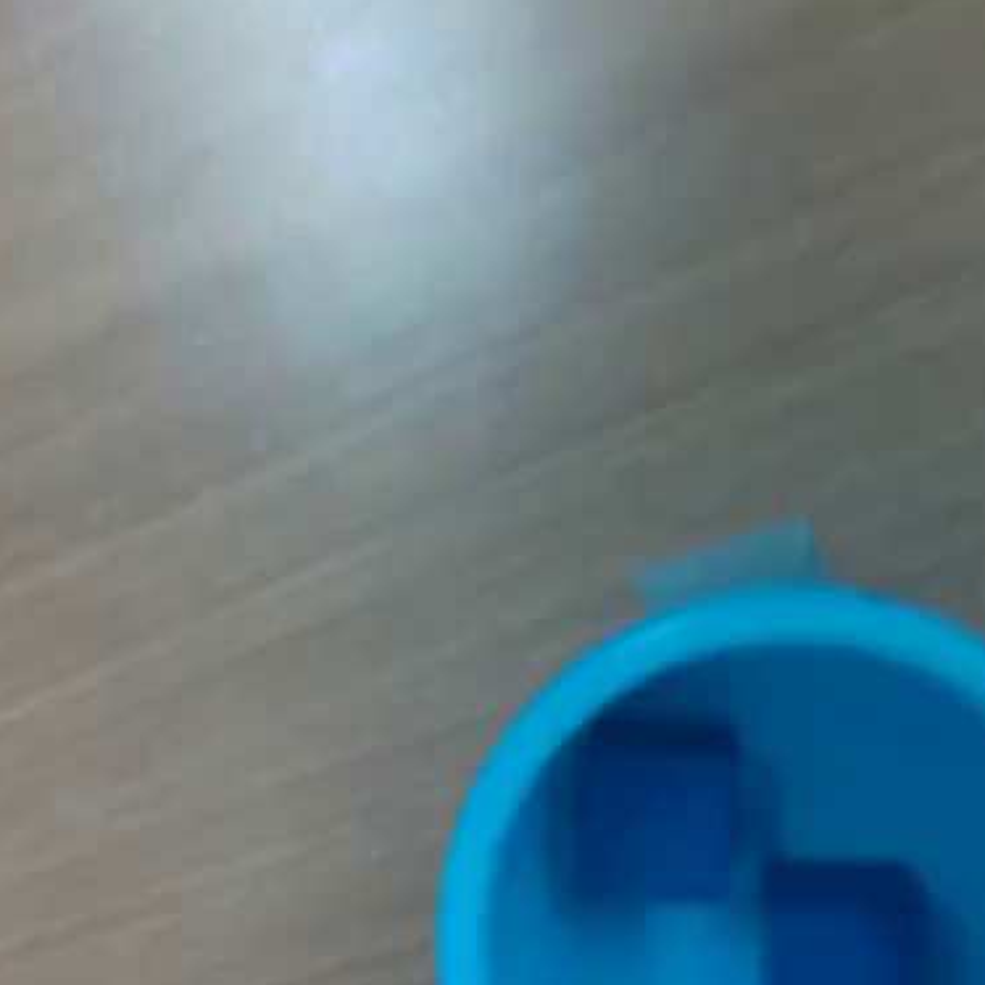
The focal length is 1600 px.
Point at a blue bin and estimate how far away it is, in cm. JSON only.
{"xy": [899, 741], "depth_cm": 28.5}
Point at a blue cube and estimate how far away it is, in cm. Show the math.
Location: (651, 780)
Opposite edges: (652, 902), (660, 721)
Apparent size = √((660 − 652)² + (902 − 721)²) = 181 px
Physical size ≈ 3.1 cm
Distance = focal length × physical size / apparent size = 1600 × 3.1 / 181 = 27.4 cm
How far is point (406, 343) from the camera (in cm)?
29.5
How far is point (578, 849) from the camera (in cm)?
27.4
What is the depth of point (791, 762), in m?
0.290
